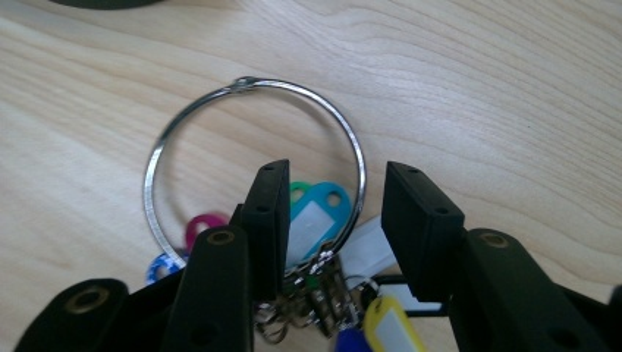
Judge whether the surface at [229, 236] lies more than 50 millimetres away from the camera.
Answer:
Yes.
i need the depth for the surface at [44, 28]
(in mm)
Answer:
137 millimetres.
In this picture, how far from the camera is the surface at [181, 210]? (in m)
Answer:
0.140 metres.
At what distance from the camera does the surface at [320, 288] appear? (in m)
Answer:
0.122 metres.
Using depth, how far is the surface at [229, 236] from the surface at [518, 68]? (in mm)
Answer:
149 millimetres.
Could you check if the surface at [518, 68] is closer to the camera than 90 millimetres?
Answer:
No.
